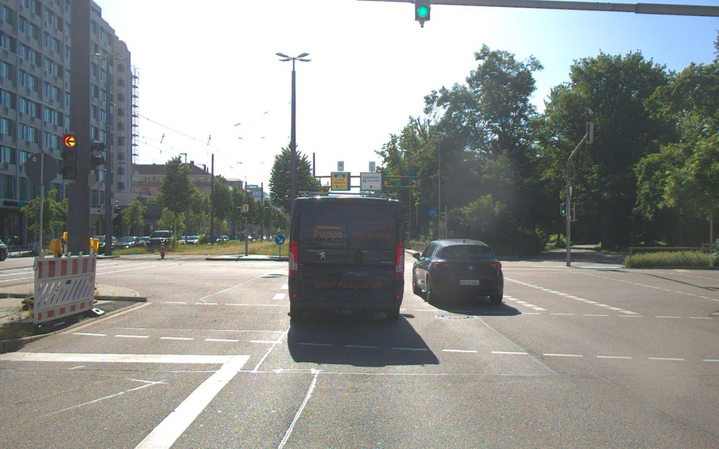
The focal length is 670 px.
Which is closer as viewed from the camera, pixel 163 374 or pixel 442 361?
pixel 163 374

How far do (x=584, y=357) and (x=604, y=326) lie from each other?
132 inches

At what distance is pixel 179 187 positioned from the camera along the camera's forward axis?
2292 inches

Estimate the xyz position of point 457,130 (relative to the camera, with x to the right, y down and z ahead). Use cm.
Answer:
(889, -816, 6049)

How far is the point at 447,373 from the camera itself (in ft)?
25.4

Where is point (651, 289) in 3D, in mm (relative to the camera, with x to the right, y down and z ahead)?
(8338, 1771, 18893)

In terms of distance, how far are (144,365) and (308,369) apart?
1.95m

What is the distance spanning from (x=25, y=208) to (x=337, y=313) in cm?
6097

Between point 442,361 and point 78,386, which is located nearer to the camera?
point 78,386

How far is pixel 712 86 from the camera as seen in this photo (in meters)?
36.4

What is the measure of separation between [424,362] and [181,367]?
2975mm

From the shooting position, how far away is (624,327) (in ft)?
38.4

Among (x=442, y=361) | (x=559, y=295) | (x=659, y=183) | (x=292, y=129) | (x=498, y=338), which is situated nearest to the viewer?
(x=442, y=361)

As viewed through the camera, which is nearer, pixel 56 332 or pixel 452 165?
pixel 56 332

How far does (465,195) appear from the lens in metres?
53.5

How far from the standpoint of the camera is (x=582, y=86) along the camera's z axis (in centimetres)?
6493

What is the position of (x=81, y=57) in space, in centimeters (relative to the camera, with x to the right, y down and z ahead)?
(-522, -300, 1264)

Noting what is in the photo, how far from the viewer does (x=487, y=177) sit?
5069 cm

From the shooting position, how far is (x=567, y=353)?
9.16 m

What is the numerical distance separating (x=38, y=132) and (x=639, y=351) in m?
80.4

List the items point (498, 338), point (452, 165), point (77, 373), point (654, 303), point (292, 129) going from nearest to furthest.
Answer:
point (77, 373), point (498, 338), point (654, 303), point (292, 129), point (452, 165)

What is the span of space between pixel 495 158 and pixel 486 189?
859 cm

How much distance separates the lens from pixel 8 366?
25.8 ft
